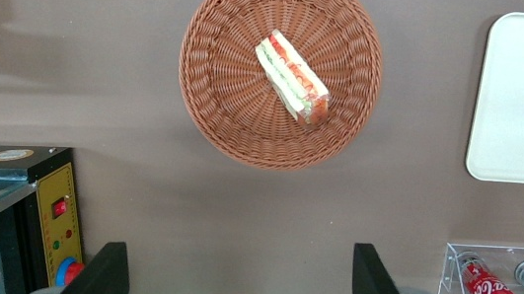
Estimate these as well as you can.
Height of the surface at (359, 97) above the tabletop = 3.8 cm
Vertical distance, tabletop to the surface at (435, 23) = 0.0 cm
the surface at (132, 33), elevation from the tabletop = 0.0 cm
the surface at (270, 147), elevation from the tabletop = 3.1 cm
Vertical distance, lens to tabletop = 61.2 cm
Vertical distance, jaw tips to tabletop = 46.5 cm
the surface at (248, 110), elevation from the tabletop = 1.5 cm
